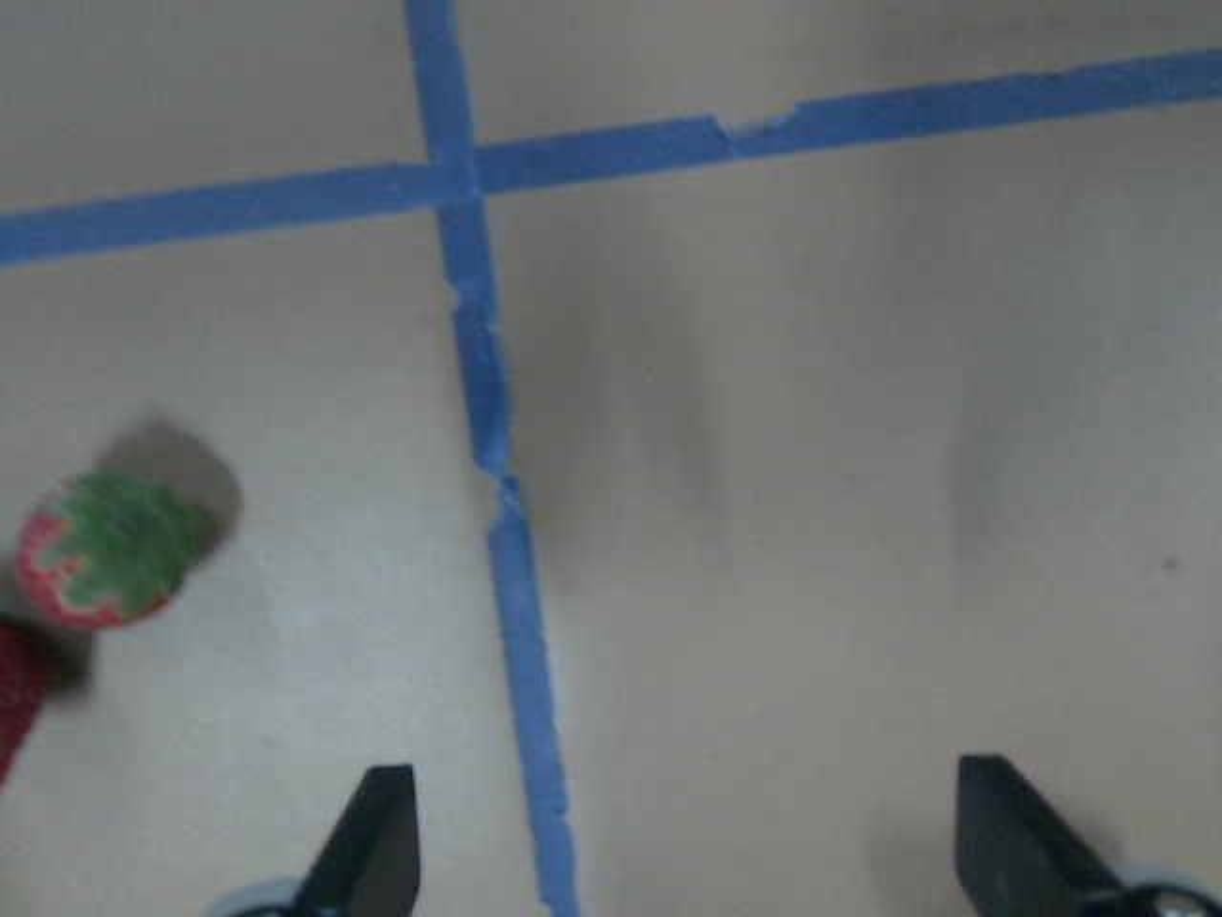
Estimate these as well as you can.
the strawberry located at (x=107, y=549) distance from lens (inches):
6.5
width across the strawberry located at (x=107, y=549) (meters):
0.029
